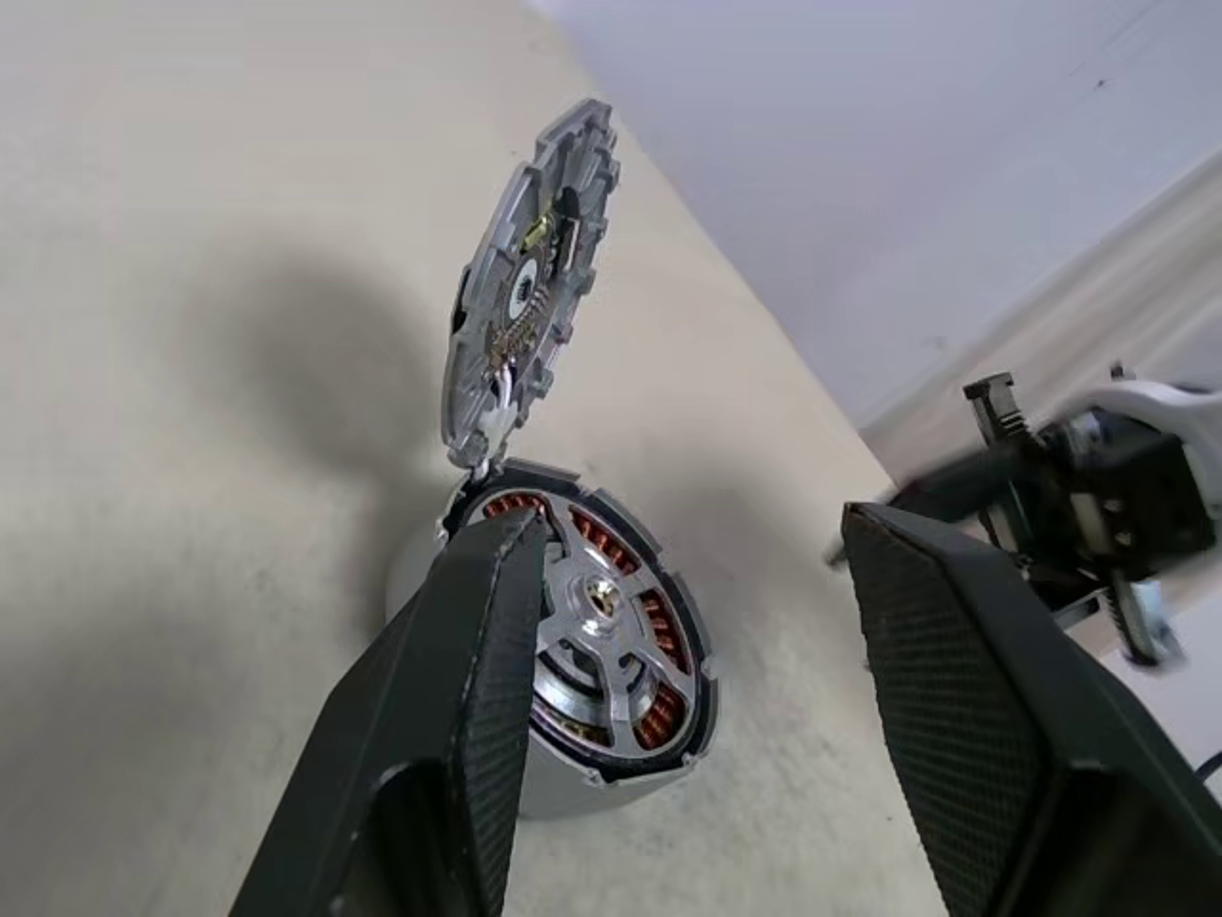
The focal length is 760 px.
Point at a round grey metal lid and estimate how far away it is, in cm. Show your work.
Position in the image: (527, 276)
Opposite edges: (452, 460), (599, 103)
Size in the image = √((599 - 452)² + (460 - 103)²) = 386 px
Physical size ≈ 8.9 cm
Distance = focal length × physical size / size in the image = 760 × 8.9 / 386 = 17.5 cm
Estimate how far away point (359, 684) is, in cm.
6.9
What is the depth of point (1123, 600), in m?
0.216
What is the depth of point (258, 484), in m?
0.180
